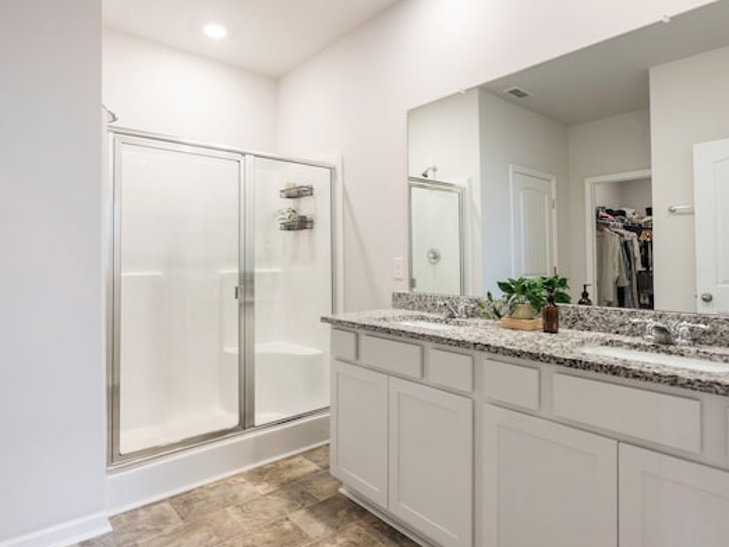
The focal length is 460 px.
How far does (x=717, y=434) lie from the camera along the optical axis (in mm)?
1085

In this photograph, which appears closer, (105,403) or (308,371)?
(105,403)

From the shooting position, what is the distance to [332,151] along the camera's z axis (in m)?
3.10

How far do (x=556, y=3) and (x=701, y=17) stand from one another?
56 cm

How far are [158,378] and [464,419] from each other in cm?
206

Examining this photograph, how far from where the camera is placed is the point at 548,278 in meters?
1.97

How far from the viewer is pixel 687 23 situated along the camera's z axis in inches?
63.2

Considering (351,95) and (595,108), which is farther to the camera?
(351,95)

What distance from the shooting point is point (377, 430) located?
78.0 inches

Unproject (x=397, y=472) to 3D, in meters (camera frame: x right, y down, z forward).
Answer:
(0.14, 0.82, 1.88)

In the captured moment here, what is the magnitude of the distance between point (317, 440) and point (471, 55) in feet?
7.90

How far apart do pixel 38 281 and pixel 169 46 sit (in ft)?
6.63

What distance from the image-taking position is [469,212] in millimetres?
2269

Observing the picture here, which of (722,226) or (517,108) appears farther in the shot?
(517,108)

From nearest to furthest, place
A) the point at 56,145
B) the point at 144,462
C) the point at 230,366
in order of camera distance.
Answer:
the point at 56,145 < the point at 144,462 < the point at 230,366

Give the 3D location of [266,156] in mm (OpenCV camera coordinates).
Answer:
(-613, -730, 2844)

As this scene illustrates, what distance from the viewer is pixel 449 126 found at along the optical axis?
2.37 m

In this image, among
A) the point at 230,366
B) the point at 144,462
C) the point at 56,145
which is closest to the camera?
the point at 56,145

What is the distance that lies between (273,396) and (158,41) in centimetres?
248

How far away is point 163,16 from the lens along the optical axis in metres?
2.73

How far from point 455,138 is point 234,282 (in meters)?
1.52

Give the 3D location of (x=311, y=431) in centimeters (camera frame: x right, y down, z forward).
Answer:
(-34, 101, 292)

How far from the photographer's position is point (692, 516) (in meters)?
1.12
